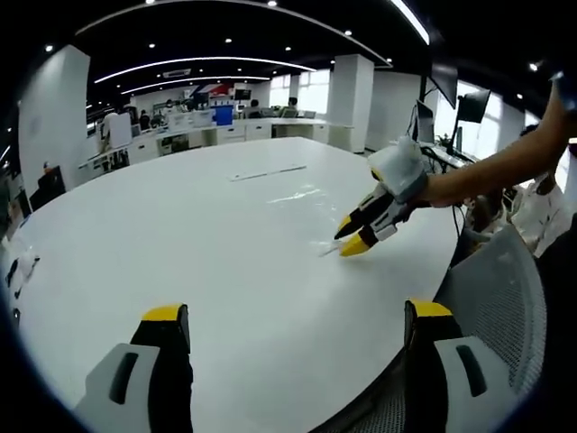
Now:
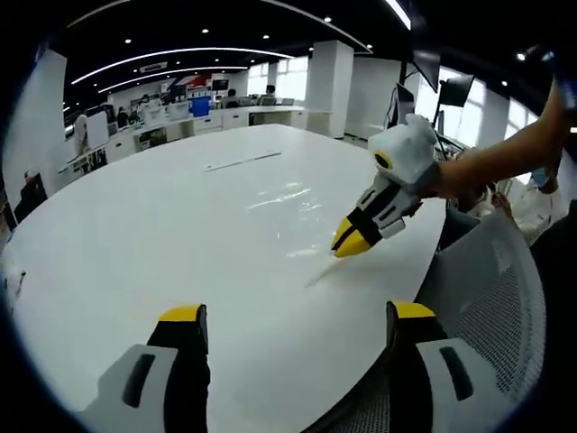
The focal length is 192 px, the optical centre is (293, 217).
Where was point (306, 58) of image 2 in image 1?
[327, 71]
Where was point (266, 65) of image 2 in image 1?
[288, 77]
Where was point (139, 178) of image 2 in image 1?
[165, 181]
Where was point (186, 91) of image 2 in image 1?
[208, 99]
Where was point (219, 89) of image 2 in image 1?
[242, 99]
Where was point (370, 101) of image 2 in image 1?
[390, 116]
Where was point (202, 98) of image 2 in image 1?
[225, 107]
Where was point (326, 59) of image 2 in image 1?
[348, 72]
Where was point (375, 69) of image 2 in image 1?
[396, 83]
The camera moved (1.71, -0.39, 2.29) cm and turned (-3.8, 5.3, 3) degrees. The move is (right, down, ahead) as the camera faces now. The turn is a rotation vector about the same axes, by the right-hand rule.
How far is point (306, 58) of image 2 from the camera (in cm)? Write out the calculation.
In image 1: (327, 71)
Lens distortion: too large to triangulate
Depth ≈ 404.1 cm
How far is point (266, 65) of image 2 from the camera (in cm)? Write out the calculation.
In image 1: (288, 77)
Lens distortion: too large to triangulate
Depth ≈ 495.7 cm
